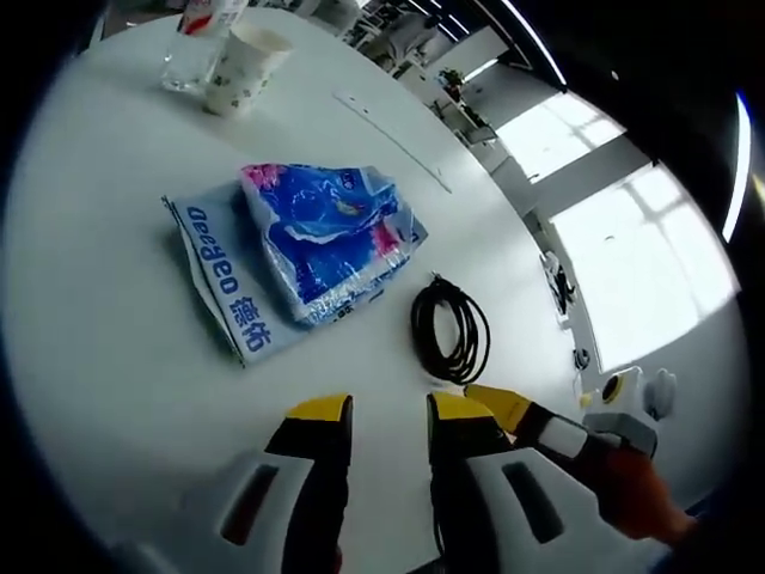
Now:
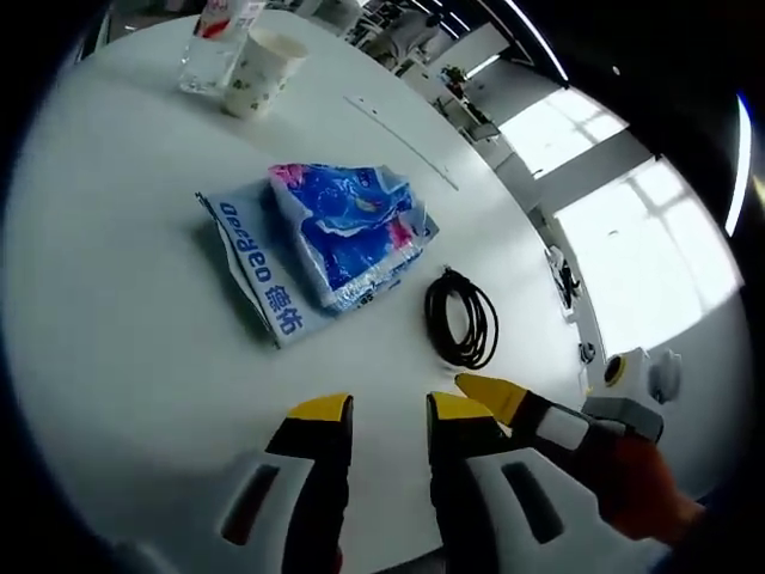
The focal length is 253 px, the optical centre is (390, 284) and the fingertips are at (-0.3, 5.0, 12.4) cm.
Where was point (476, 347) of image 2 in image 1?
[466, 360]
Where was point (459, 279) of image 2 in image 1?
[449, 287]
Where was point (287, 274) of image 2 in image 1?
[257, 284]
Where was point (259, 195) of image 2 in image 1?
[231, 198]
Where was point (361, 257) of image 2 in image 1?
[340, 265]
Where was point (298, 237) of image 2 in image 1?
[264, 245]
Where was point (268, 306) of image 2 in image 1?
[233, 320]
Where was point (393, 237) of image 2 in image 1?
[377, 243]
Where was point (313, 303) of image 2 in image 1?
[285, 316]
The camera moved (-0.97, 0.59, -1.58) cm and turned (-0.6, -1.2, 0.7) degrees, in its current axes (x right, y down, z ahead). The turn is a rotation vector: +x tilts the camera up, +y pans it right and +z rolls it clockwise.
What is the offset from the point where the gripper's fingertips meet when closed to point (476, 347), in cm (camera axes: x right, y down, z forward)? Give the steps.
Same point in image 1: (466, 360)
Lens distortion: small
Corrected for the turn = (466, 360) rotated by (0.6, 1.2, -0.7) degrees = (472, 357)
Disparity in y = 357 − 347 = 10 px
Pixels from centre = 357 − 284 = 73 px
Depth = (focal length × move down − pixels from centre × move ahead) ÷ disparity = (253 × 0.59 − 73 × (-1.58)) ÷ 10 = (149.27 − (-115.34)) ÷ 10 = 264.61 ÷ 10 = 26.5 cm
Right of the camera ≈ 9.6 cm
Down from the camera ≈ 7.0 cm
Offset = (right, down, depth) − fingertips = (9.6, 7.0, 26.5) − (-0.3, 5.0, 12.4) = (9.9, 2.0, 14.1) cm
Between the fingers? no
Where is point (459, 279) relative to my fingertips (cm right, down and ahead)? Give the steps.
Same point in image 1: (449, 287)
Lens distortion: small
Corrected for the turn = (449, 287) rotated by (0.6, 1.2, -0.7) degrees = (455, 284)
Disparity in y = 284 − 279 = 5 px, too small to triangulate
Depth by eye ≈ 28.4 cm
Right of the camera ≈ 8.0 cm
Down from the camera ≈ -0.6 cm
Offset = (right, down, depth) − fingertips = (8.0, -0.6, 28.4) − (-0.3, 5.0, 12.4) = (8.3, -5.6, 16.0) cm
Between the fingers? no
